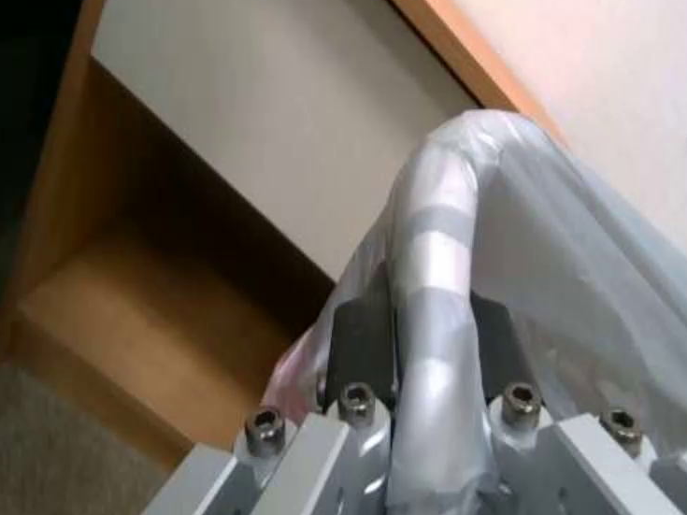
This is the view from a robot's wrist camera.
Query: What depth would a depth sensor at the camera report for the point at 129,284? Answer in m. Roughly is fine. Just the number.
Result: 0.52
Query: What depth would a depth sensor at the camera report for the point at 579,1? Answer in m. Roughly is fine. Just the number.
Result: 0.56
Query: What depth would a depth sensor at the camera report for the point at 103,127? Answer in m. Roughly is fine. Just the number.
Result: 0.40
Query: What depth would a depth sensor at the camera report for the point at 391,3? Answer in m. Roughly is fine. Just the number.
Result: 0.28
Query: What depth would a depth sensor at the camera report for the point at 493,164? Answer in m. Roughly is fine. Just the number.
Result: 0.12
Query: What depth would a depth sensor at the camera report for the point at 665,16? Answer in m. Roughly is fine. Just the number.
Result: 0.55
Query: depth of the point at 340,192
Answer in m. Roughly is fine. Just the number.
Result: 0.33
